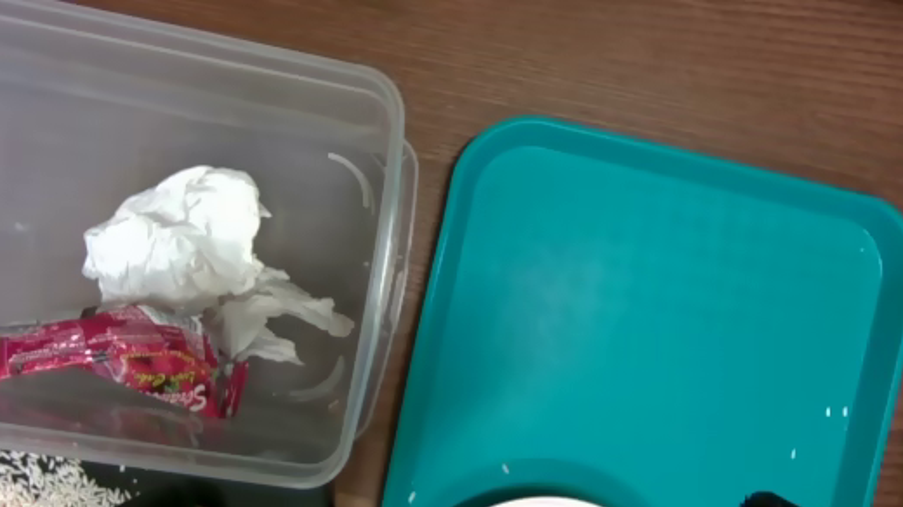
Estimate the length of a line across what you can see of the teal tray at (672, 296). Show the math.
Real size ≈ 30.4 cm
Opposite edges: (412, 361), (877, 467)
Apparent size = √((877 − 412)² + (467 − 361)²) = 477 px
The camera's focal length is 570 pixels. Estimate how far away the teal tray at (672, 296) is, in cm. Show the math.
Distance = focal length × real size ÷ apparent size = 570 × 30.4 ÷ 477 = 36.3 cm
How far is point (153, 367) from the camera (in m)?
0.29
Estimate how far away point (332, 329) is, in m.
0.32
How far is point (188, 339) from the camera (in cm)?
28.8
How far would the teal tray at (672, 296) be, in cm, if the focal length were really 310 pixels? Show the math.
Distance = focal length × real size ÷ apparent size = 310 × 30.4 ÷ 477 = 19.8 cm
